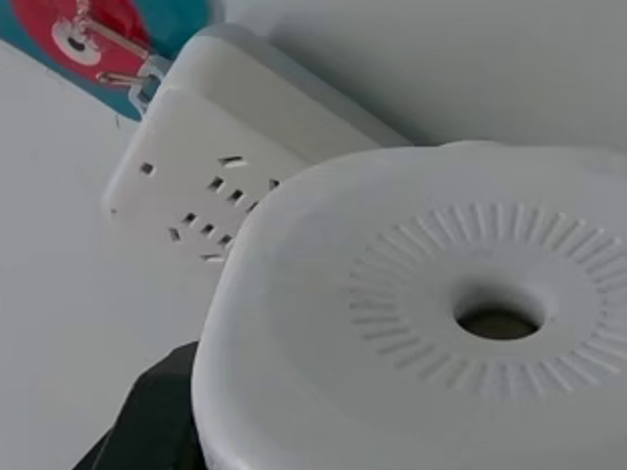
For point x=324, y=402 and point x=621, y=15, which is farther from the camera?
point x=621, y=15
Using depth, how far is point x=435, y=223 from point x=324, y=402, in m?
0.026 m
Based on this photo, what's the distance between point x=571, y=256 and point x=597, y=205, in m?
0.008 m
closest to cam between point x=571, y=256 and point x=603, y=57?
point x=571, y=256
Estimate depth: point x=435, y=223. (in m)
0.081 m
